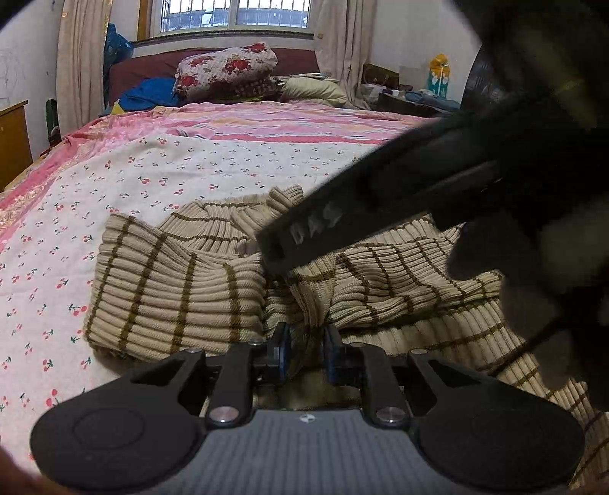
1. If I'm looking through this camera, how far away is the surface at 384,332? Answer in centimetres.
19.3 centimetres.
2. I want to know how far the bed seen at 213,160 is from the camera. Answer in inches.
16.8 inches.
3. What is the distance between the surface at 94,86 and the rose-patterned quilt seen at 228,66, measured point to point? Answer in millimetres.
1087 millimetres.
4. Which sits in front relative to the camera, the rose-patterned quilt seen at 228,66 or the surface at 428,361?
The surface at 428,361.
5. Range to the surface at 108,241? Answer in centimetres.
14.3 centimetres.
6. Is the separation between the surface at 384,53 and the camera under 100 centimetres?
No.
